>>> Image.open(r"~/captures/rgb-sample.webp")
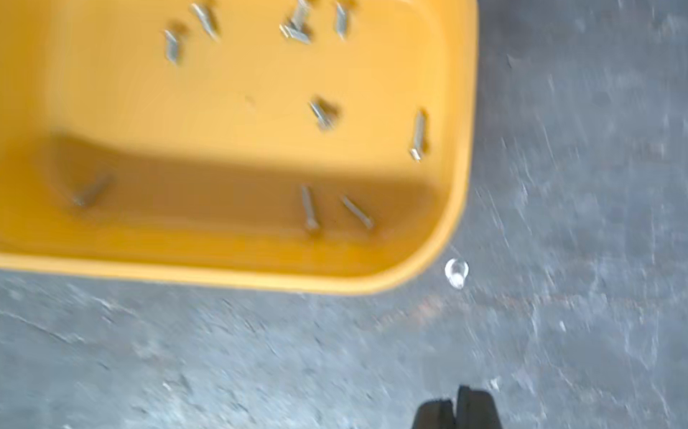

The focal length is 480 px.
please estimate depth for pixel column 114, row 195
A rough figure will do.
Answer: 31 cm.
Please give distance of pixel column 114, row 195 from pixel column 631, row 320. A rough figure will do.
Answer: 30 cm.
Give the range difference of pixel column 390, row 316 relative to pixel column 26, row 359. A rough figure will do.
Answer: -4 cm.
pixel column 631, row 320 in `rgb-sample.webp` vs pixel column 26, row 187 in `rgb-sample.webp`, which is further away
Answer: Pixel column 26, row 187 in `rgb-sample.webp`.
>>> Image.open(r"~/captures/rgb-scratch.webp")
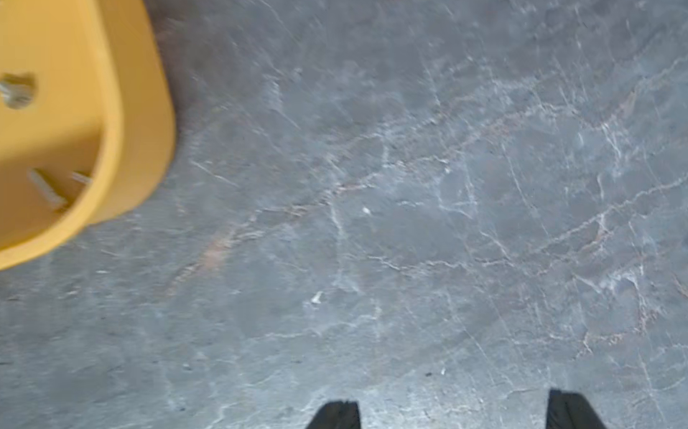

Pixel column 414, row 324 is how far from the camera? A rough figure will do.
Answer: 25 cm.
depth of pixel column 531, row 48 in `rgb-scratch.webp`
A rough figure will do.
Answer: 23 cm.
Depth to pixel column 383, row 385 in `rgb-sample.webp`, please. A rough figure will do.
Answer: 28 cm.
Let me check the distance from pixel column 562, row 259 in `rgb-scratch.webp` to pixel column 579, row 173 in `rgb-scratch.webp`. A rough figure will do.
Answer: 4 cm.
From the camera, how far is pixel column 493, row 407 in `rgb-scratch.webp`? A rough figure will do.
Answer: 25 cm.
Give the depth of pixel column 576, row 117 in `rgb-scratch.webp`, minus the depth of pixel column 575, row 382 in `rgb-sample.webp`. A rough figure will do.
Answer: -3 cm.
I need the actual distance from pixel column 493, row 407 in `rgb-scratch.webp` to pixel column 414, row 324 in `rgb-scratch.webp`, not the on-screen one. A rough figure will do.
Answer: 6 cm.
